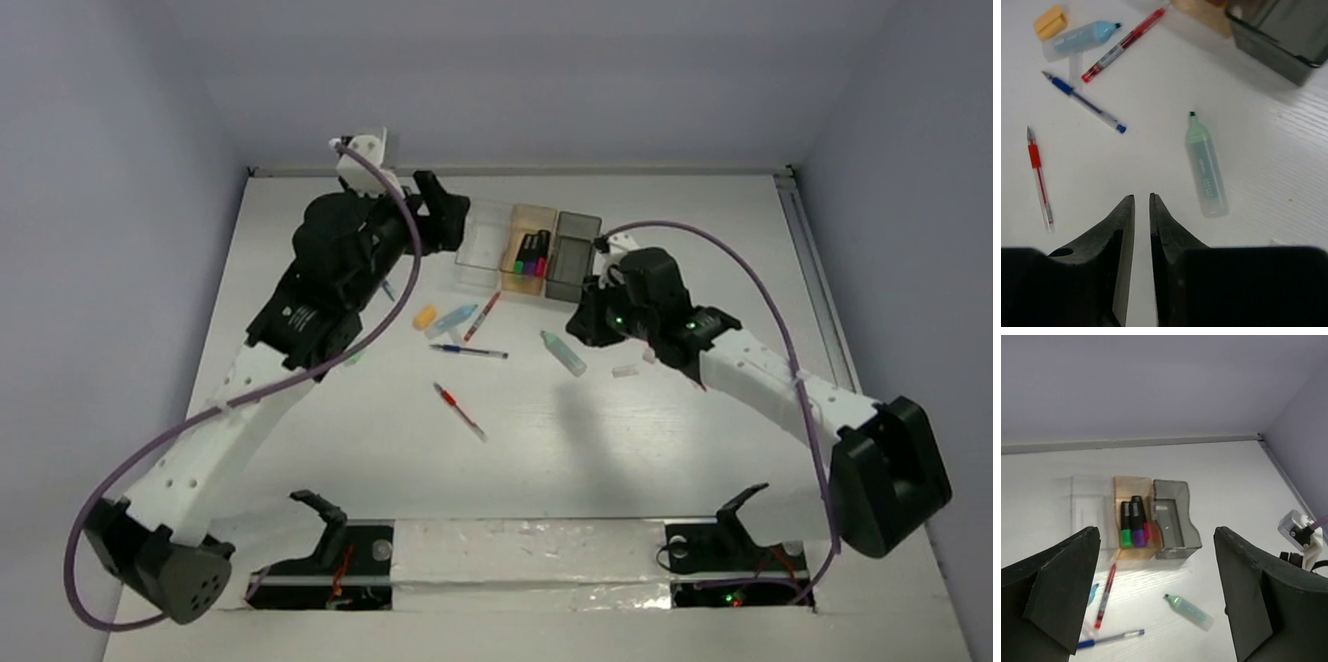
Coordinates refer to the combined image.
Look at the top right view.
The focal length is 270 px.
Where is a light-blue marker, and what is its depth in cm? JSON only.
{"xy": [1079, 38], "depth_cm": 29.9}
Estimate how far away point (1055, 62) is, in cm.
32.6
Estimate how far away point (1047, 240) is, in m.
0.331
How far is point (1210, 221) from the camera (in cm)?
25.9
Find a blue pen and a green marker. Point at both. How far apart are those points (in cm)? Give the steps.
Blue pen: at (1085, 104), depth ≈ 31.0 cm
Green marker: at (1206, 165), depth ≈ 25.1 cm
Gap across the image ≈ 14.5 cm
Depth gap = 31.0 - 25.1 = 5.9 cm
Straight-line distance = sqrt(gap across the image^2 + depth gap^2) = sqrt(14.5^2 + 5.9^2) = 15.7 cm
